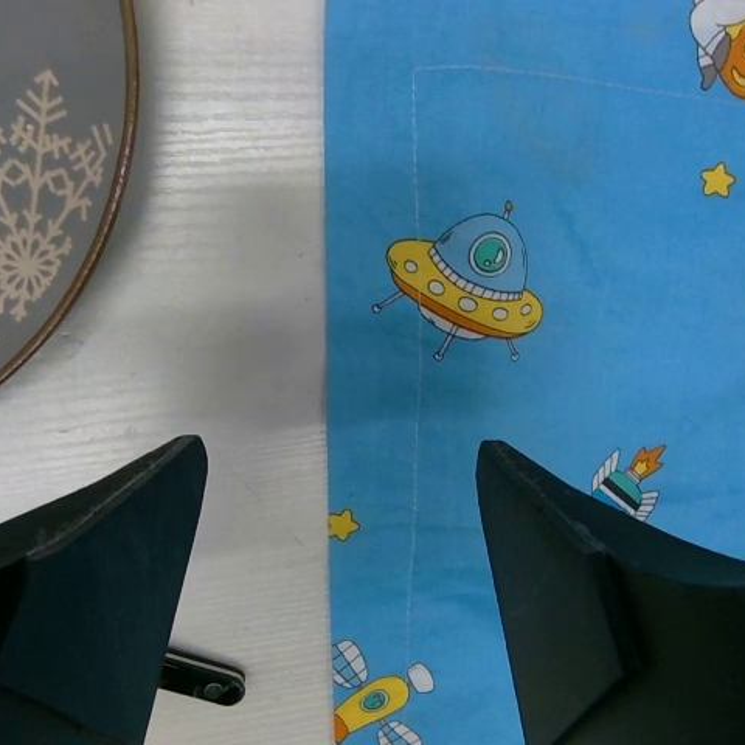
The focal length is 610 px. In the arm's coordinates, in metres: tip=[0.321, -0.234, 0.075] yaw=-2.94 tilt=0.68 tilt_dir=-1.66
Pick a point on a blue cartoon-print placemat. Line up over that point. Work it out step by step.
Blue cartoon-print placemat: at (598, 216)
Spot straight below the gripper: (310, 395)
Offset right in the picture ~ 0.096 m
Offset up in the picture ~ 0.059 m
Picture right, in the arm's axes = (cos(yaw), sin(yaw)) = (cos(-2.94), sin(-2.94)) = (-0.980, -0.200)
Picture up, in the arm's axes = (-sin(yaw), cos(yaw)) = (0.200, -0.980)
Move = offset right * picture right + offset up * picture up = 0.096 * (-0.980, -0.200) + 0.059 * (0.200, -0.980) = (-0.082, -0.077) m
New position = tip + move = (0.321, -0.234) + (-0.082, -0.077) = (0.239, -0.311) m
Length of the move = sqrt((-0.082)**2 + (-0.077)**2) = 0.112 m
Lined up before moving (within 0.02 m)? 0.112 >= 0.02, so no
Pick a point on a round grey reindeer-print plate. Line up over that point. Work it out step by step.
Round grey reindeer-print plate: at (5, 100)
Spot straight below the gripper: (310, 395)
Offset right in the picture ~ -0.079 m
Offset up in the picture ~ 0.086 m
Picture right, in the arm's axes = (cos(yaw), sin(yaw)) = (cos(-2.94), sin(-2.94)) = (-0.980, -0.200)
Picture up, in the arm's axes = (-sin(yaw), cos(yaw)) = (0.200, -0.980)
Move = offset right * picture right + offset up * picture up = -0.079 * (-0.980, -0.200) + 0.086 * (0.200, -0.980) = (0.095, -0.068) m
New position = tip + move = (0.321, -0.234) + (0.095, -0.068) = (0.416, -0.302) m
Length of the move = sqrt(0.095**2 + (-0.068)**2) = 0.117 m
Lined up before moving (within 0.02 m)? 0.117 >= 0.02, so no
